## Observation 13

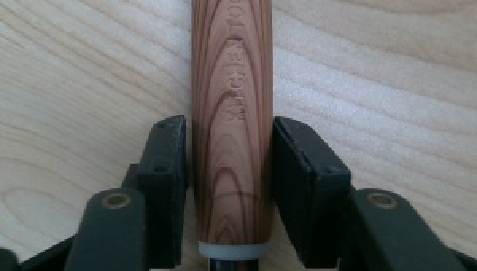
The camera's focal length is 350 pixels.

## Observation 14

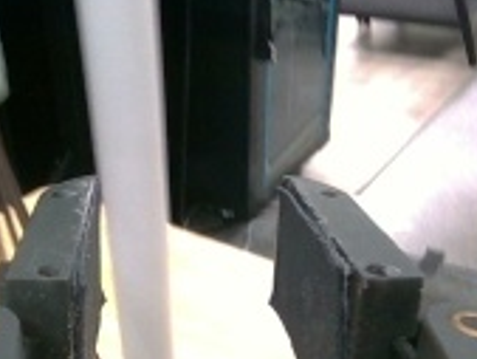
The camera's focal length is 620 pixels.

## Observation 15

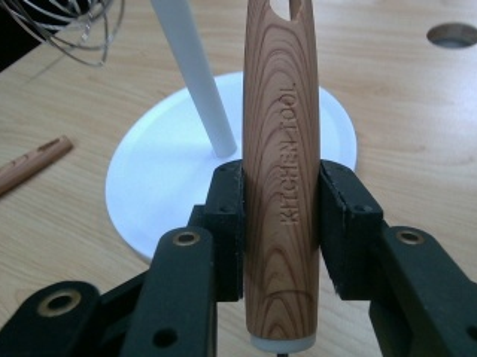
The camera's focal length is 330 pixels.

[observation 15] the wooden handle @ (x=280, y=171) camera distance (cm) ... 9.0
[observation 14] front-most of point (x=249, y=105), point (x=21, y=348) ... point (x=21, y=348)
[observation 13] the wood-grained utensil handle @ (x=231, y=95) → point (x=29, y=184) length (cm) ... 7.3
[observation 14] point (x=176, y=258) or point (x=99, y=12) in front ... point (x=99, y=12)
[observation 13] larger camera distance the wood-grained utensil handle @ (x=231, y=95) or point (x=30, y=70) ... point (x=30, y=70)
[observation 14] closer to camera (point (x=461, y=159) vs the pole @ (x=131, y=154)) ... pole @ (x=131, y=154)
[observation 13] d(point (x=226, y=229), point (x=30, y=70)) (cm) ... 8.0
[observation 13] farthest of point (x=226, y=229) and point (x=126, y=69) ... point (x=126, y=69)
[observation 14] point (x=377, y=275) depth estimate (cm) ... 7.6
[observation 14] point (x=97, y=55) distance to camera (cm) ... 15.2
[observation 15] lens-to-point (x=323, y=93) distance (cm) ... 28.3
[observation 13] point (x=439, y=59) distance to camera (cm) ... 11.8
